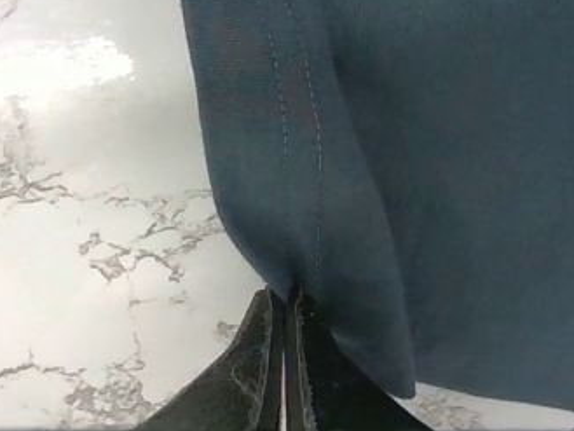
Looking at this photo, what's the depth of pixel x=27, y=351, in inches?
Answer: 6.4
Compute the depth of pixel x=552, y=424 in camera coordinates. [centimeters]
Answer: 18.8
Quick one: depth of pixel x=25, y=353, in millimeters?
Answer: 163
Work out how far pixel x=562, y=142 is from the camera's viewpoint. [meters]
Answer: 0.151
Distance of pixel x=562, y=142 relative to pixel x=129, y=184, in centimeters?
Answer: 9.6
